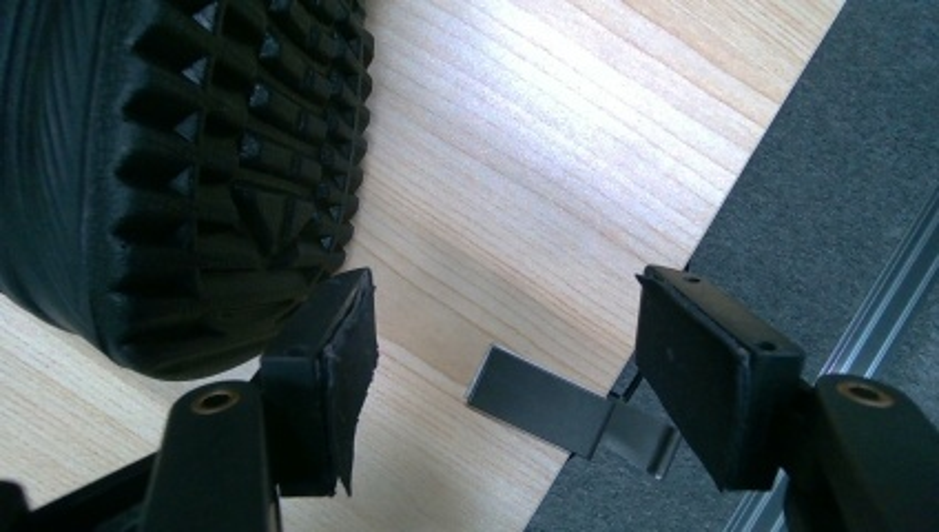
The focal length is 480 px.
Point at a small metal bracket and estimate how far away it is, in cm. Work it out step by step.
Pixel: (579, 420)
Edges: (560, 447), (585, 391)
Span in the image = √((585 − 560)² + (447 − 391)²) = 61 px
True span ≈ 2.0 cm
Depth = focal length × true span ÷ span in the image = 480 × 2.0 ÷ 61 = 15.7 cm
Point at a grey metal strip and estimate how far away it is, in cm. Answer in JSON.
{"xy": [904, 282], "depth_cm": 80.7}
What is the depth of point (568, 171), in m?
0.162
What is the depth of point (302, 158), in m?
0.116
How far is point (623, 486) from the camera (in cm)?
76.9
